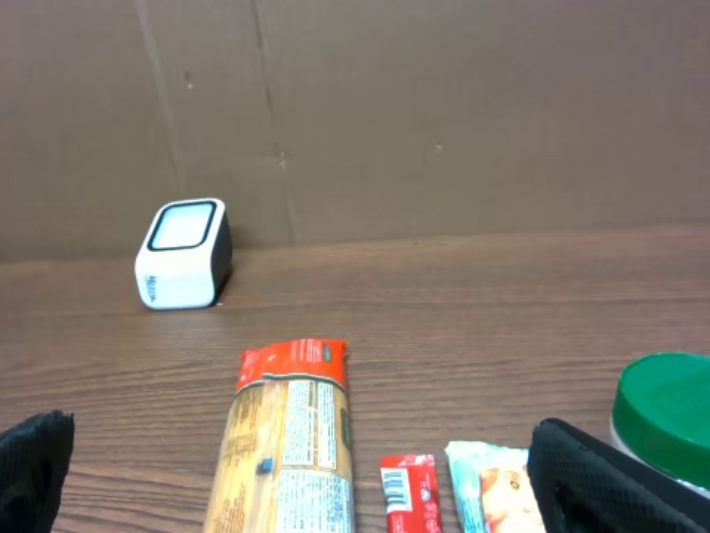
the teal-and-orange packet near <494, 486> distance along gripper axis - 9 centimeters
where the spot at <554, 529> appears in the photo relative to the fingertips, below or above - below
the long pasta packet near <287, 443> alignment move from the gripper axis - left: 1 centimeter / down: 15 centimeters
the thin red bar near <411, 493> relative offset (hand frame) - right: 6 centimeters / down: 16 centimeters / forward: 12 centimeters
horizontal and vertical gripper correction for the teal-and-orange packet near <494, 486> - right: 9 centimeters / down: 12 centimeters
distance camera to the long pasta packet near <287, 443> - 29 centimeters
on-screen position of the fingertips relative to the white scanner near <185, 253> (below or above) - below
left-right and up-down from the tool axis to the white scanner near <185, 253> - left: 13 centimeters / down: 13 centimeters
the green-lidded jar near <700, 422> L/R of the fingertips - right
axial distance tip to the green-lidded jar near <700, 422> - 9 centimeters
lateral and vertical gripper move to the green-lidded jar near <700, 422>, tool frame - right: 17 centimeters / down: 8 centimeters
